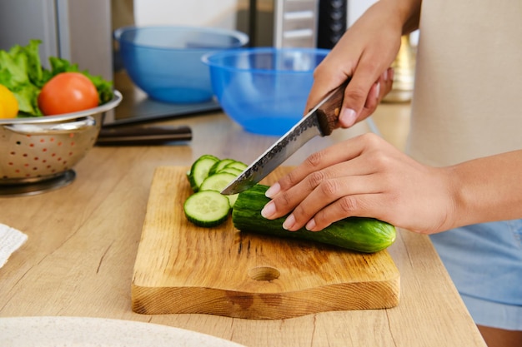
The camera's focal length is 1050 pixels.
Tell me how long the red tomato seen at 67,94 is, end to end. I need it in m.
At full length, the red tomato seen at 67,94 measures close to 0.065 m.
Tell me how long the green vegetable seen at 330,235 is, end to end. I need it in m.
At full length, the green vegetable seen at 330,235 measures close to 0.154 m.
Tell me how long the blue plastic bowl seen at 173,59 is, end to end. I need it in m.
At full length, the blue plastic bowl seen at 173,59 measures close to 0.186 m.
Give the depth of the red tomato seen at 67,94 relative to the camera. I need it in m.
The red tomato seen at 67,94 is at a depth of 1.181 m.
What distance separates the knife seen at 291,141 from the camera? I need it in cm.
Looking through the camera, the knife seen at 291,141 is about 109.5 cm away.
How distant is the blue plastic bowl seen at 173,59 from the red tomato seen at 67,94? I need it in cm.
Between the red tomato seen at 67,94 and the blue plastic bowl seen at 173,59, the distance is 35.5 cm.
